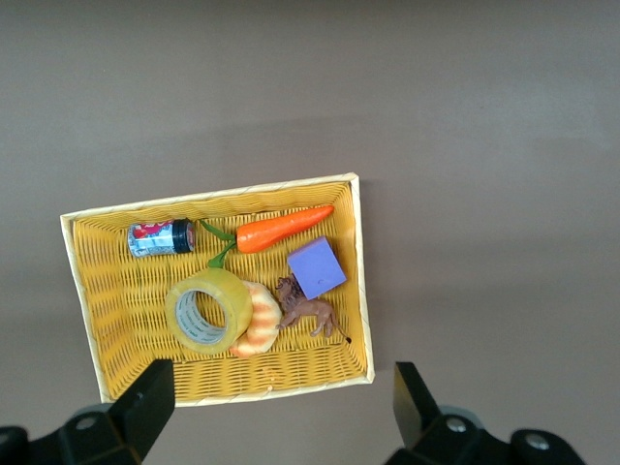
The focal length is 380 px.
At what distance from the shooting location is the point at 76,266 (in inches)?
19.35

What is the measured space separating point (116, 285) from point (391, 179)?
43.7 centimetres

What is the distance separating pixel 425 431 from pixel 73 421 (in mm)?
101

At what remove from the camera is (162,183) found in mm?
545

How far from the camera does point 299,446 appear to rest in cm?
60.7

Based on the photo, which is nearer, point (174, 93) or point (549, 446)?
point (549, 446)

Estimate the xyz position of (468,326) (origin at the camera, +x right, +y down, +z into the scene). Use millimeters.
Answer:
(244, 146, 584)

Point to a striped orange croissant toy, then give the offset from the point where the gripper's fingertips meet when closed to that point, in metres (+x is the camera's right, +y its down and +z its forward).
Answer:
(259, 321), offset (-0.065, 0.065, 0.373)

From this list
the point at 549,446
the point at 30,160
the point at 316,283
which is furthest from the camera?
the point at 30,160

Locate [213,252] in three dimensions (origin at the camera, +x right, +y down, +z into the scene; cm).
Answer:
(-14.7, 2.7, 55.7)

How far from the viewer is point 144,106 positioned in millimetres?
529

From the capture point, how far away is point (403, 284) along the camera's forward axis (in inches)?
22.53

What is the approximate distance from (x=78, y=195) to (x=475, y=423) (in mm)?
597

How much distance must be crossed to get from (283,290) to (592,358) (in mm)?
509

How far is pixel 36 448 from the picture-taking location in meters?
0.10

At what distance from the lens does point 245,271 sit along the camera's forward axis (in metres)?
0.56

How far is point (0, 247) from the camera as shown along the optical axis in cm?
55.4

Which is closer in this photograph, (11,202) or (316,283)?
(316,283)
